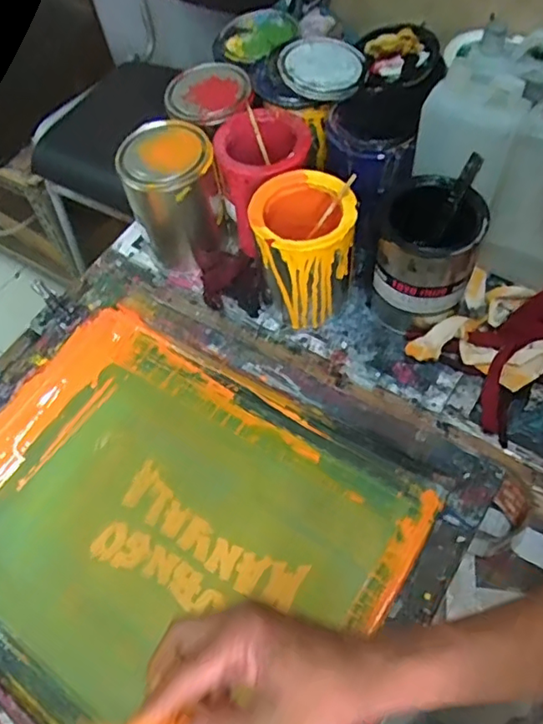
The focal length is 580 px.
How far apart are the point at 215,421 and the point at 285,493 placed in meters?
0.107

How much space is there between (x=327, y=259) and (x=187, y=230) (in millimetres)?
201

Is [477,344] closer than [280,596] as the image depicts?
No

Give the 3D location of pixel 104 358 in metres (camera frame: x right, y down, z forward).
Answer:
(-0.193, -0.004, 0.669)

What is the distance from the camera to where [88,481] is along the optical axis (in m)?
0.598

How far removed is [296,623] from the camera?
1.116 feet

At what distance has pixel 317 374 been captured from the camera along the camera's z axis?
0.656m

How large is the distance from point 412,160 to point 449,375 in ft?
0.768

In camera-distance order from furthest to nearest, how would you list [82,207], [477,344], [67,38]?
[67,38]
[82,207]
[477,344]

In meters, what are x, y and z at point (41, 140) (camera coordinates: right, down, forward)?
(-0.398, -0.382, 1.001)

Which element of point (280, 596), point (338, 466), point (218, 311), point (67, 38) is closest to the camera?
point (280, 596)

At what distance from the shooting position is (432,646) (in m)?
0.330

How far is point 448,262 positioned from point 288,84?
278mm

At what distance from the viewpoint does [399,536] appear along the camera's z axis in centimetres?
51.2

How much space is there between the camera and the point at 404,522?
0.519 meters

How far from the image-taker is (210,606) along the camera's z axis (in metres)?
0.504

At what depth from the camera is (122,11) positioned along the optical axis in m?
1.134

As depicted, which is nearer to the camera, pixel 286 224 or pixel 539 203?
pixel 539 203

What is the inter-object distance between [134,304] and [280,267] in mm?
186

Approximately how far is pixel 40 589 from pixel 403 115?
63.6cm

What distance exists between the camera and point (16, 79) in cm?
142.9

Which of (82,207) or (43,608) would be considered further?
(82,207)

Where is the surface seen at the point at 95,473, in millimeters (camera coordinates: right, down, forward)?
(-183, 116, 602)
